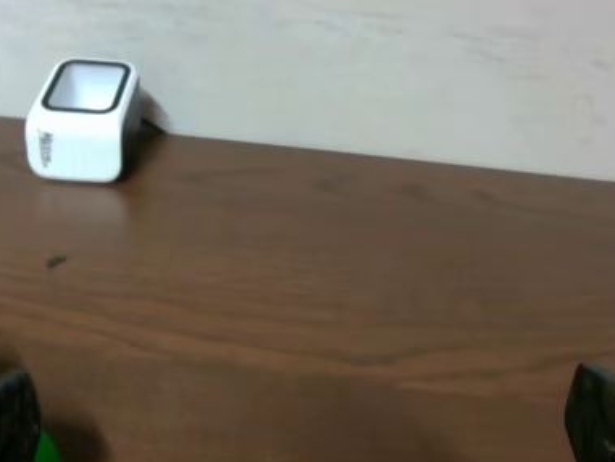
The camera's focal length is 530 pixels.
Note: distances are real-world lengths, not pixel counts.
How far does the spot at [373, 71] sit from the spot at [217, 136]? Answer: 19.6 cm
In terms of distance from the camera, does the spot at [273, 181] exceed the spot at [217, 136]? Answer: no
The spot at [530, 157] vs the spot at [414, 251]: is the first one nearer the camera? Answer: no
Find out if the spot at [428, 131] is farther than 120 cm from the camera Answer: no
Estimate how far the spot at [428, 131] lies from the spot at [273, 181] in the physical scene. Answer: 19.4 cm
